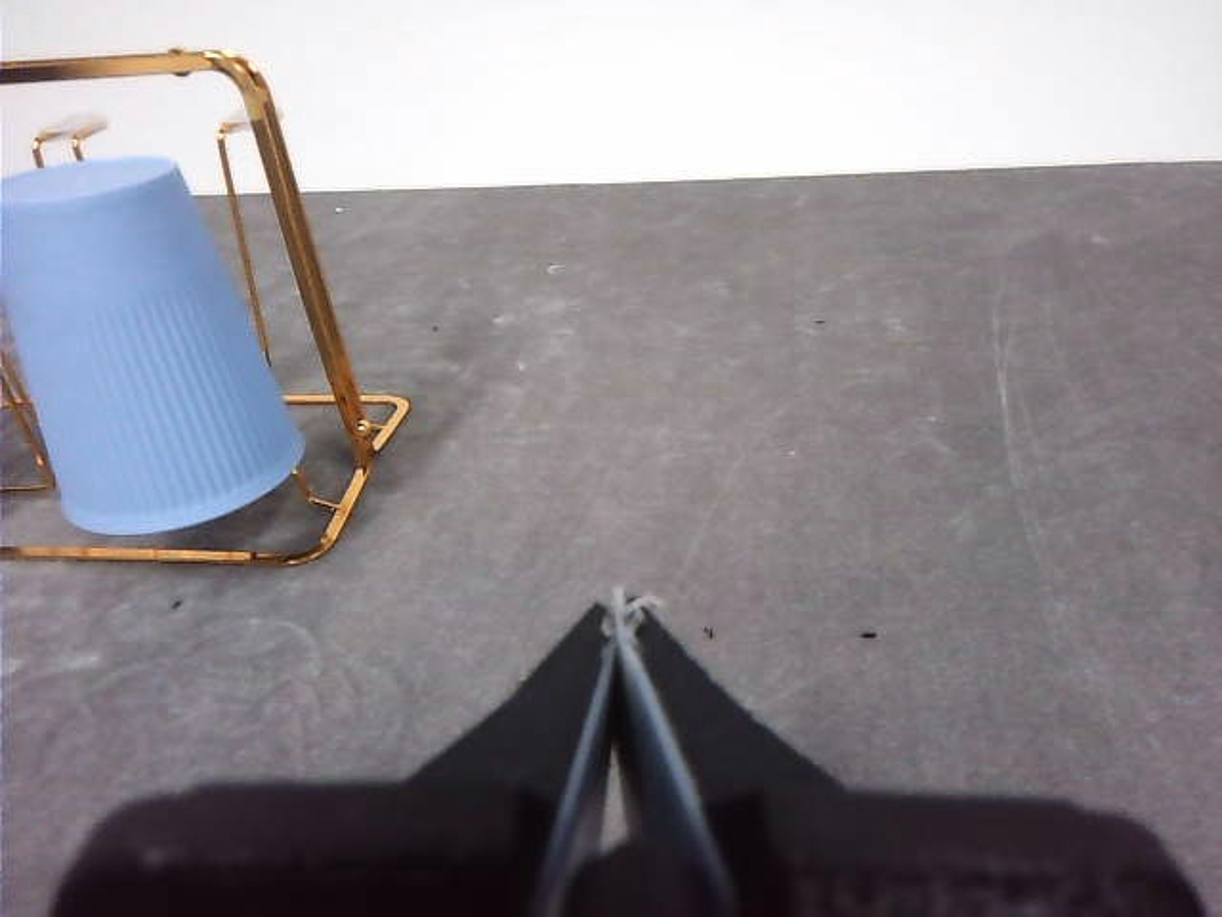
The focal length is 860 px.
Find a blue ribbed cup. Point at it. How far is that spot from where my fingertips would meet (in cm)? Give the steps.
Where the fingertips would meet: pixel (625, 621), depth ≈ 13.4 cm
Blue ribbed cup: pixel (163, 415), depth ≈ 27.6 cm
Forward = object depth - fingertip depth = 27.6 - 13.4 = 14.2 cm
Right of the fingertips ≈ -14.8 cm
Down from the fingertips ≈ -3.9 cm
Distance = √(forward² + right² + down²) = √(14.2² + (-14.8)² + (-3.9)²) = 20.9 cm
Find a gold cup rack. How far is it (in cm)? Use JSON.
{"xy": [367, 434], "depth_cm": 38.3}
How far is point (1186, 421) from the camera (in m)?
0.379
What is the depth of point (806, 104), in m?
0.693
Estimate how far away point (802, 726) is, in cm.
25.7
